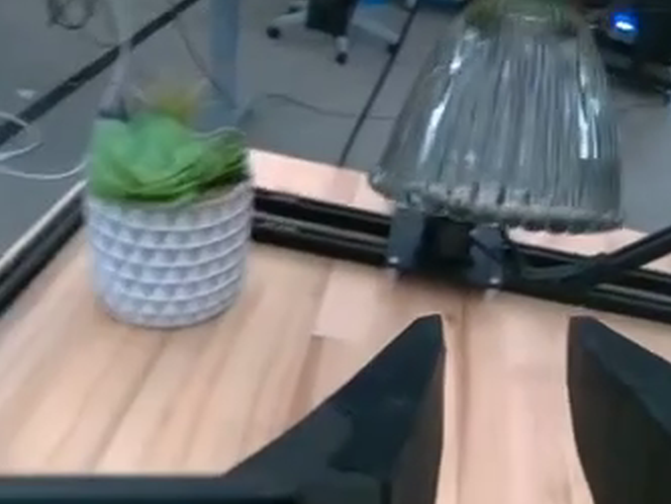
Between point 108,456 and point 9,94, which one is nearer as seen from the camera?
point 108,456

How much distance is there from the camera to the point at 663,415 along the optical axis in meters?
0.066

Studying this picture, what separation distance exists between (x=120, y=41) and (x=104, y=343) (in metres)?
2.800

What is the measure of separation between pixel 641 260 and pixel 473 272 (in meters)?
0.176

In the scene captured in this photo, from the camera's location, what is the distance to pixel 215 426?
0.523 meters

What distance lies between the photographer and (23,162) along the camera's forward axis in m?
2.323

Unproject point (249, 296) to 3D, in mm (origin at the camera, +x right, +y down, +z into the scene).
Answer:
(-78, 42, 643)

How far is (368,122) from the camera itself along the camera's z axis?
2.926 m

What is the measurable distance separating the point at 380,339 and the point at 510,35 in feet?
1.606

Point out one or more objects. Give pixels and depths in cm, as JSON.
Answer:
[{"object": "green plant", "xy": [164, 160], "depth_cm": 52.6}]

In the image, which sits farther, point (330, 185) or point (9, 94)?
point (9, 94)

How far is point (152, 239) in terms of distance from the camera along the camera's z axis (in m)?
0.538

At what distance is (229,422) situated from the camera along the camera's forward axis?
526mm

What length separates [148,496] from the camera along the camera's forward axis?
3.9 cm

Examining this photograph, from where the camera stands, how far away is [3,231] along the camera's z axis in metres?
2.036

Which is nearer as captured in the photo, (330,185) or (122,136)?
(122,136)

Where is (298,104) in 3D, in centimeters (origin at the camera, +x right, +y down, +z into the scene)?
(-15.5, -65.7, 296.8)

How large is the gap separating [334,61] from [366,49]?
30.4 cm
